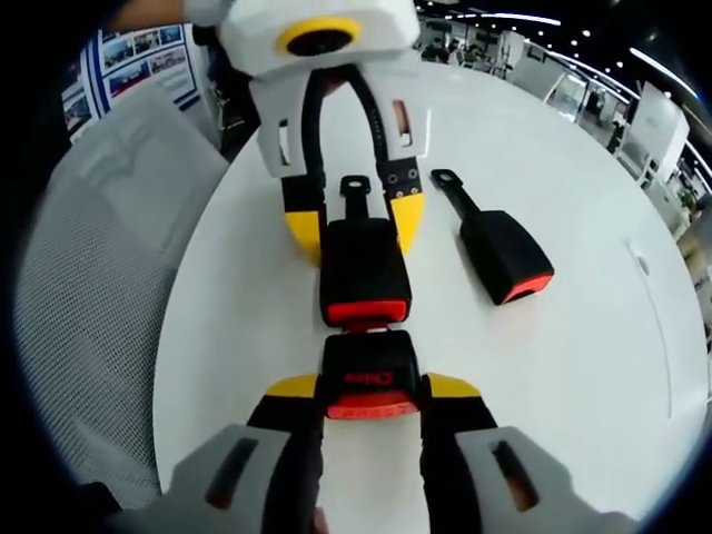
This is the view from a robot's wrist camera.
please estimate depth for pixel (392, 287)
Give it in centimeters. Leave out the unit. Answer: 13
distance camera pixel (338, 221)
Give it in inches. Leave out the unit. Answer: 6
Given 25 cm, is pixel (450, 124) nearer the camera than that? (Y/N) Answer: N
